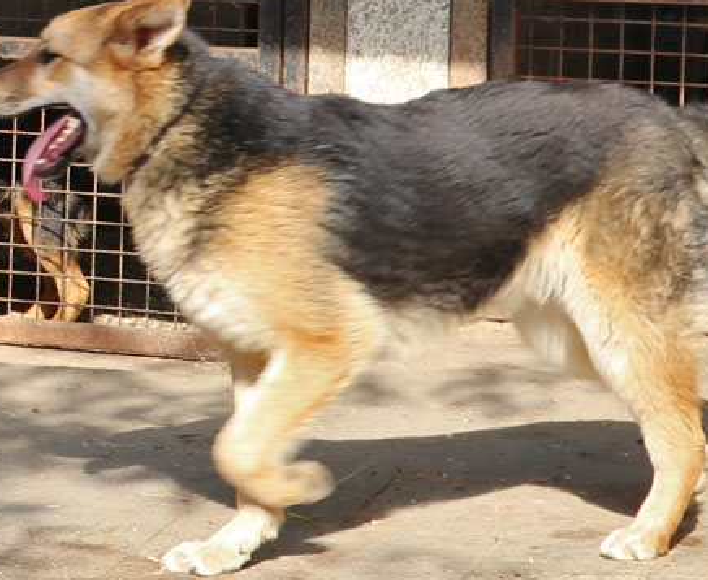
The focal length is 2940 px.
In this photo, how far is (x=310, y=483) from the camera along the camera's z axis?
8.20 metres

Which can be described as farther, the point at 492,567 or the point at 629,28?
the point at 629,28

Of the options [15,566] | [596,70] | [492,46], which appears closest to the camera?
[15,566]

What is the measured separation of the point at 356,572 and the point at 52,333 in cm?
597

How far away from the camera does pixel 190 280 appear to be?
330 inches

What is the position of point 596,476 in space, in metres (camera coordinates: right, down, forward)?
(0.86, 0.67, 10.45)

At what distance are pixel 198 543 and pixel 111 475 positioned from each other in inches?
73.4

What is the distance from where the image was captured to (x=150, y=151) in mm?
8540

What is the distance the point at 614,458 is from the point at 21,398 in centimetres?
278

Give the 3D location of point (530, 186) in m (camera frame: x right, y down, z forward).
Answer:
(0.53, -0.31, 8.83)

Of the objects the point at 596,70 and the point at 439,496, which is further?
the point at 596,70

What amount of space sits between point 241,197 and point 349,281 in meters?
0.40

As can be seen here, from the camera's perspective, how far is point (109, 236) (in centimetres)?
1963

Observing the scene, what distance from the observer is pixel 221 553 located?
8.37 metres

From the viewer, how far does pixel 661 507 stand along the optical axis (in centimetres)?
878

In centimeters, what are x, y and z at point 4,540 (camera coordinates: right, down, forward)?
(-106, 76, 892)

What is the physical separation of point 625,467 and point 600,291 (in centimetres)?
195

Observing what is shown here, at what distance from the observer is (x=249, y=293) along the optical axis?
829cm

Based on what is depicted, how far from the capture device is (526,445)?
11174 mm

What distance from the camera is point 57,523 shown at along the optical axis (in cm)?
924

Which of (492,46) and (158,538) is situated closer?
(158,538)

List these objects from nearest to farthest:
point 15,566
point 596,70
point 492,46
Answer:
point 15,566
point 492,46
point 596,70

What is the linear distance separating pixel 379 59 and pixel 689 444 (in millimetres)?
5250
